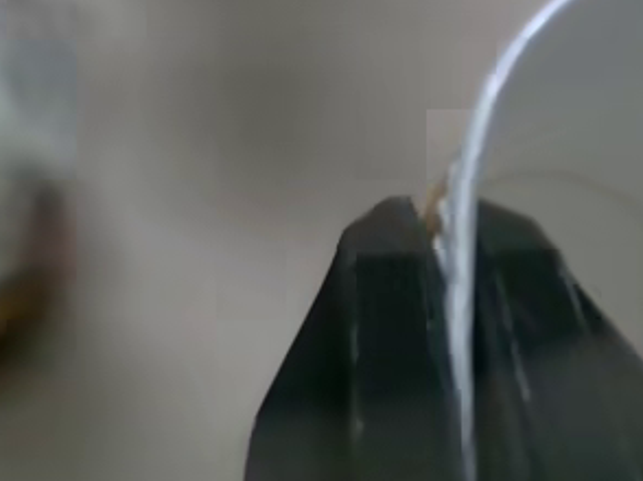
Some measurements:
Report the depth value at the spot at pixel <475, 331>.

about 6.9 cm

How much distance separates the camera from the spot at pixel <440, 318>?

about 6.8 cm

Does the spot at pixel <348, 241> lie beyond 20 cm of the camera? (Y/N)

N

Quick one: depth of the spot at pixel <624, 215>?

about 13.3 cm

